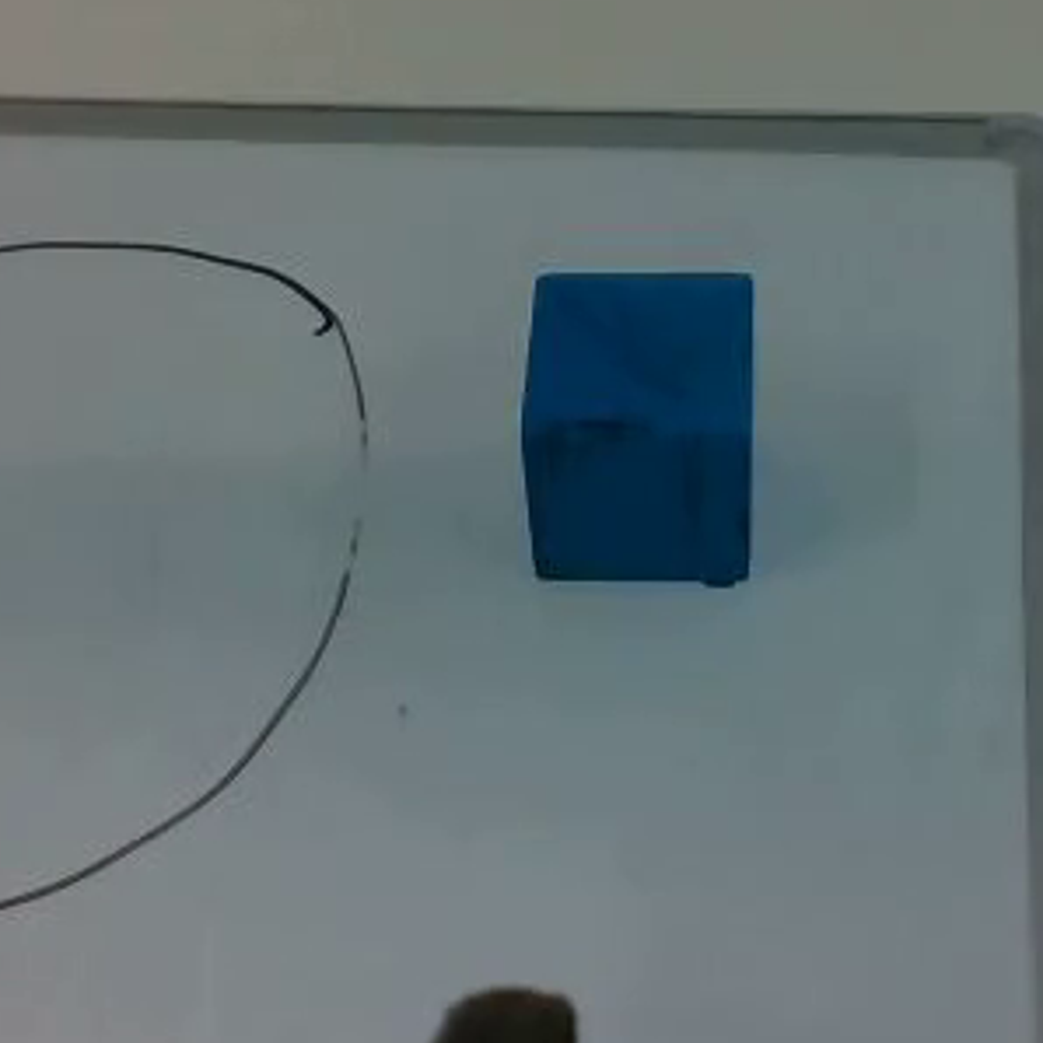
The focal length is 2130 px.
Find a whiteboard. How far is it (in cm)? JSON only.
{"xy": [736, 817], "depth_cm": 44.2}
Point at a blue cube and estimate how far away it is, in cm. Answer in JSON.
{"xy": [638, 383], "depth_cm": 45.4}
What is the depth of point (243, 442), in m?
0.520
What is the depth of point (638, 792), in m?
0.448
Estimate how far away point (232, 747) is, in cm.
46.0
